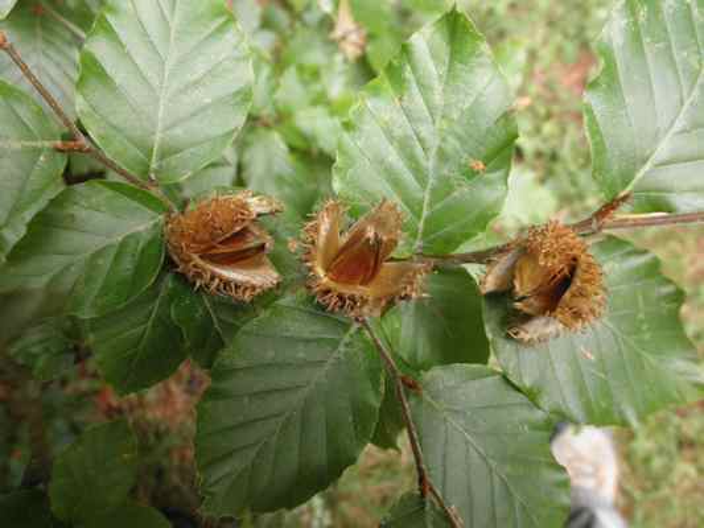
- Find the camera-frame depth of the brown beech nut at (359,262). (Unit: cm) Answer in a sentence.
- The brown beech nut at (359,262) is at a depth of 20.9 cm.
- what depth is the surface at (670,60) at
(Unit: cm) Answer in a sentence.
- The estimated depth of the surface at (670,60) from the camera is 22.1 cm.
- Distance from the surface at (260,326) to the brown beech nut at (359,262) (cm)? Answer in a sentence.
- The surface at (260,326) lies at a distance from the brown beech nut at (359,262) of about 2.6 cm.
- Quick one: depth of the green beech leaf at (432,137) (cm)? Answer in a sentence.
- As far as I can tell, the green beech leaf at (432,137) is 22.1 cm from the camera.
